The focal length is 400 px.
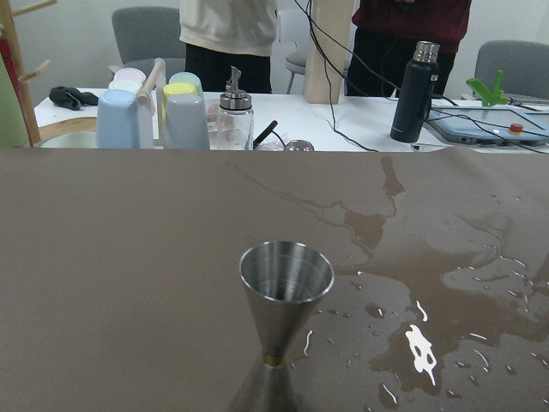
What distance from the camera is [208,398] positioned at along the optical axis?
0.853 ft

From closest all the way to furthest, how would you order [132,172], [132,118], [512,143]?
[132,172] → [132,118] → [512,143]

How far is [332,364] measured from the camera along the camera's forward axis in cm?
29.0

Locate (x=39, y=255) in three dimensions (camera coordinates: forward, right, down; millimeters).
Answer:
(367, -217, 43)

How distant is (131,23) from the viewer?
1893 mm

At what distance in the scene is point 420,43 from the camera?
888 millimetres

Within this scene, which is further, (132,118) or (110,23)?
(110,23)

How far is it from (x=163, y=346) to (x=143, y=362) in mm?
18

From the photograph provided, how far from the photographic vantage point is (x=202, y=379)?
10.68 inches

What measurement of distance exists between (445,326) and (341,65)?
972mm

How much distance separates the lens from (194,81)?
0.719m

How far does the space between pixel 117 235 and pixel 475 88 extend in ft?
4.042

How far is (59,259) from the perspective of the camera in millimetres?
363

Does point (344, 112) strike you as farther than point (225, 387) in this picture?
Yes

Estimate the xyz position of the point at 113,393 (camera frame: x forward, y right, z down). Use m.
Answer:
(0.258, -0.104, 0.120)

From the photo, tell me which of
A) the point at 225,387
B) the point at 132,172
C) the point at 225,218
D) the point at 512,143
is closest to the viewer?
the point at 225,387

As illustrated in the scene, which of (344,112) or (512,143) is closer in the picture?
(512,143)

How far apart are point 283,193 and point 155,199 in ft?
0.506

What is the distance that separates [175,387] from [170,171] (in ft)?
1.050

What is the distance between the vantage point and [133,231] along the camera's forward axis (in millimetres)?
409

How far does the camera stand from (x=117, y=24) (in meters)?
1.875

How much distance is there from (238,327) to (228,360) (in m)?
0.031

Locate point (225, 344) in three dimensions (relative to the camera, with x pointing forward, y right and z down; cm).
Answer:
(29.8, -3.7, 10.2)
